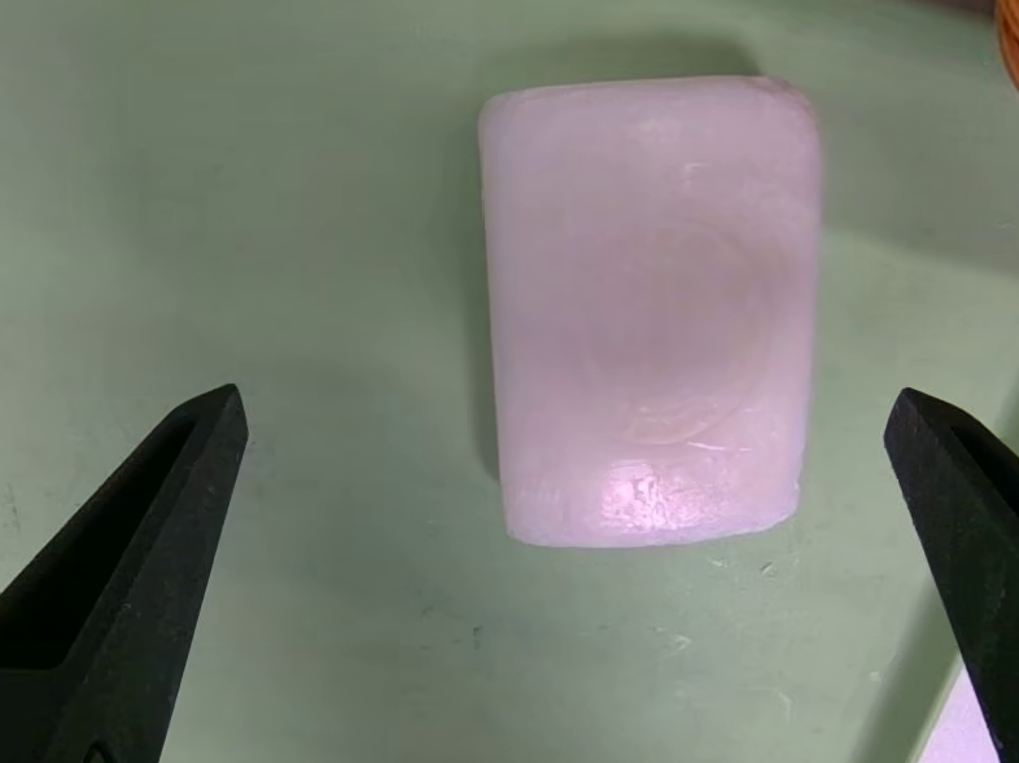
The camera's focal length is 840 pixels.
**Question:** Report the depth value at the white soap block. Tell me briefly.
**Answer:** Somewhere near 0.151 metres.

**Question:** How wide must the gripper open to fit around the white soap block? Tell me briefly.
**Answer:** Roughly 0.058 metres.

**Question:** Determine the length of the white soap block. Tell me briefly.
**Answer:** Estimated 0.085 metres.

